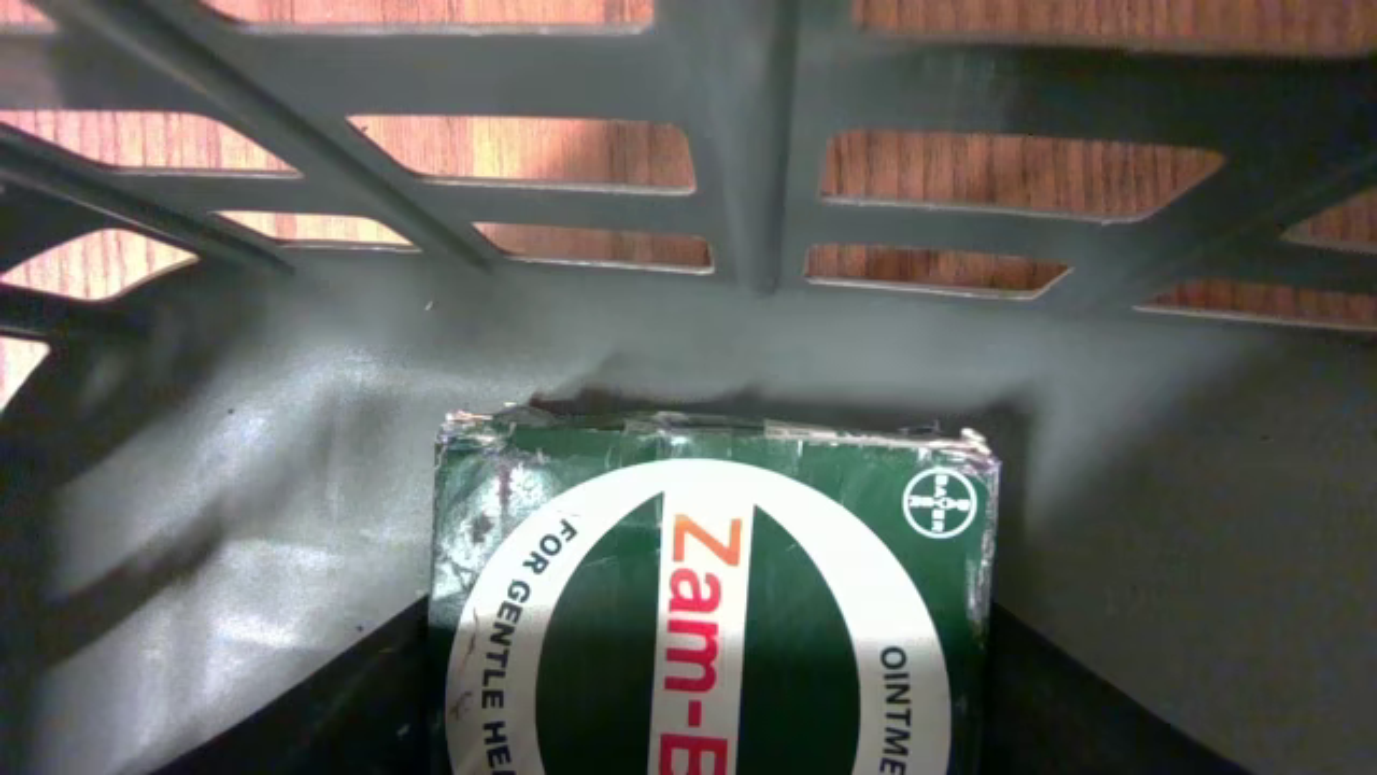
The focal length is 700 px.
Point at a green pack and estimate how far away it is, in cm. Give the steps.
Pixel: (711, 588)
Edges: (433, 590), (988, 606)
Apparent size = √((988 - 433)² + (606 - 590)²) = 555 px
Real size ≈ 6.4 cm
Depth = focal length · real size / apparent size = 700 · 6.4 / 555 = 8.1 cm
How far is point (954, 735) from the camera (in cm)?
7.8
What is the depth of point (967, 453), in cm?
7.9
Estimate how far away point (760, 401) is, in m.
0.122
